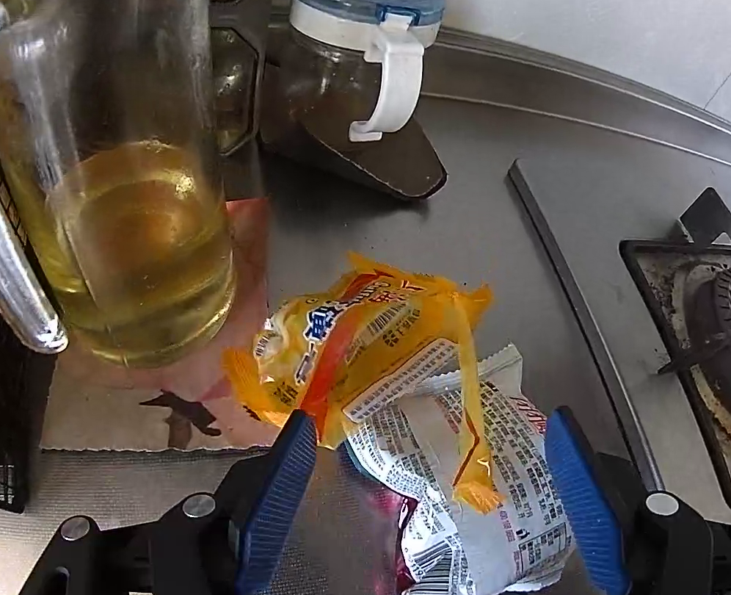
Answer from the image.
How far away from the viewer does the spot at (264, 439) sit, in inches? 6.5 inches
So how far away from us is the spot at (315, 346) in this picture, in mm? 135 millimetres
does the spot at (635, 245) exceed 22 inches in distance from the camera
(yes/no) no
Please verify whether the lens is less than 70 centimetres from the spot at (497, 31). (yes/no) yes
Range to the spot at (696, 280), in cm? 26.4 centimetres
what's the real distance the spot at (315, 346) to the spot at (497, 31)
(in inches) 12.2 inches
